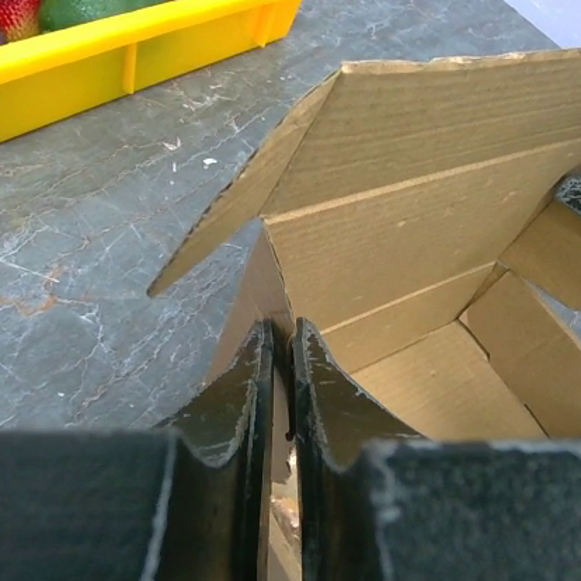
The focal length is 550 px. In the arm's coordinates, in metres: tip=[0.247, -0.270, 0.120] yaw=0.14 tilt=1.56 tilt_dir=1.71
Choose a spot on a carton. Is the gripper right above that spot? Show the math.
Carton: pixel (402, 187)
Where the gripper would land: (284, 338)
Gap right in the picture ≈ 0.027 m
Gap up in the picture ≈ 0.038 m
Picture right, in the arm's axes = (cos(yaw), sin(yaw)) = (cos(0.14), sin(0.14)) = (0.990, 0.140)
Picture up, in the arm's axes = (-sin(yaw), cos(yaw)) = (-0.140, 0.990)
Move = gap right * picture right + gap up * picture up = 0.027 * (0.990, 0.140) + 0.038 * (-0.140, 0.990) = (0.021, 0.041) m
Target = tip + move = (0.247, -0.270) + (0.021, 0.041) = (0.268, -0.229) m
Length of the move = sqrt(0.021^2 + 0.041^2) = 0.046 m
Lined up (within 0.02 m)? 0.046 >= 0.02, so no
